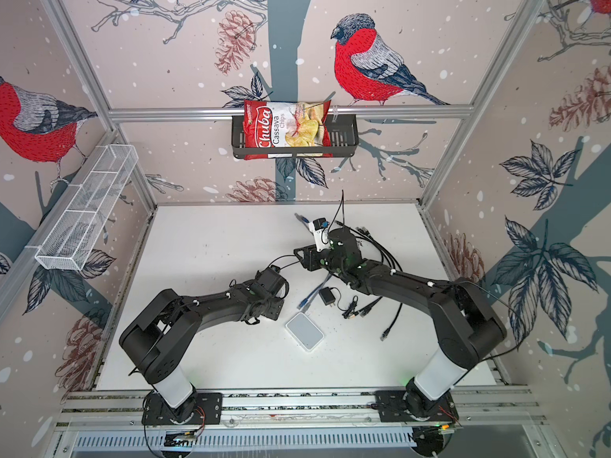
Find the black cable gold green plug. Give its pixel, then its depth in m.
(360, 229), 1.142 m
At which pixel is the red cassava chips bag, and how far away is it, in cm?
(266, 123), 90.7 cm
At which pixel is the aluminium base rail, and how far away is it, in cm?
(518, 406), 75.8 cm
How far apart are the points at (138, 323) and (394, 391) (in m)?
0.676
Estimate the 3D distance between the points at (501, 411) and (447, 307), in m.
0.534
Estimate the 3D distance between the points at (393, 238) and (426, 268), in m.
0.162
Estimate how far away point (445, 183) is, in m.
1.166
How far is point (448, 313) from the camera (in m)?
0.472
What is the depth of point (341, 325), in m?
0.893
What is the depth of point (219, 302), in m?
0.569
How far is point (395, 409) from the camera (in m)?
0.735
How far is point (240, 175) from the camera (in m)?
1.197
